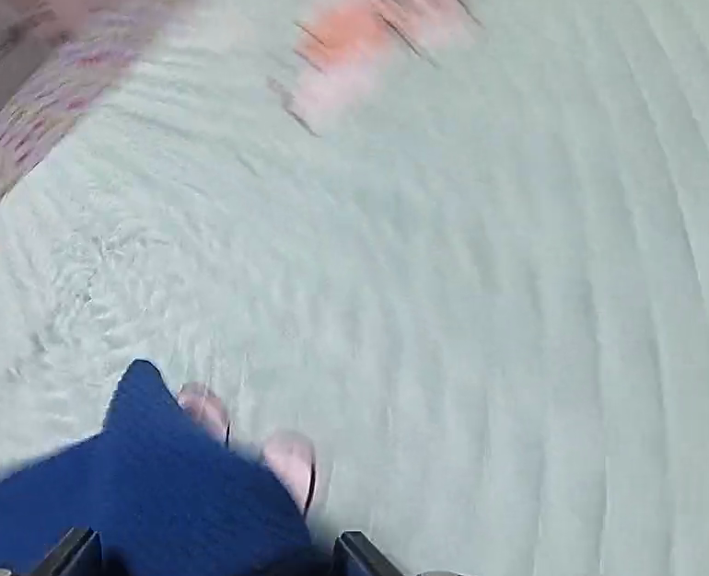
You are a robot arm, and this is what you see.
Pick the farther one: the spot at pixel (205, 155) or the spot at pixel (660, 488).
Answer:
spot at pixel (205, 155)
For this image, determine the depth of the spot at pixel (564, 206). Measure in cm. Leave out the unit.
Answer:
19.4
the spot at pixel (656, 198) vs the spot at pixel (82, 201), which is further away
Answer:
spot at pixel (82, 201)
Give me the depth of the spot at pixel (83, 37). Measure in cm. Leave out the unit.
Answer:
117.3
Along the viewing direction, how far away is the spot at pixel (593, 395)? Measure in cm. Leave out the unit.
Answer:
14.8
Determine the distance from the spot at pixel (564, 206) to the spot at pixel (660, 488). Measure in cm. Leave out the unit.
Answer:
9.4
